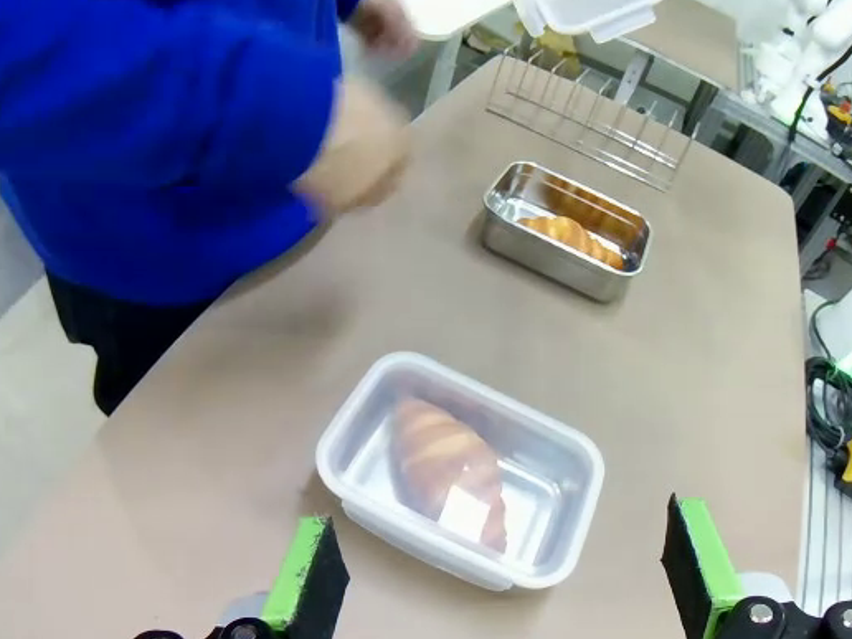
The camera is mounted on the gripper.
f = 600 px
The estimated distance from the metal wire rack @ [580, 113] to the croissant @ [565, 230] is forty centimetres.
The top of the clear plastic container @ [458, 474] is six centimetres above the table.
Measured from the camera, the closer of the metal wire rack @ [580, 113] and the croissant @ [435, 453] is the croissant.
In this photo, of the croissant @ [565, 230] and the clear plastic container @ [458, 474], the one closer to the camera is the clear plastic container.
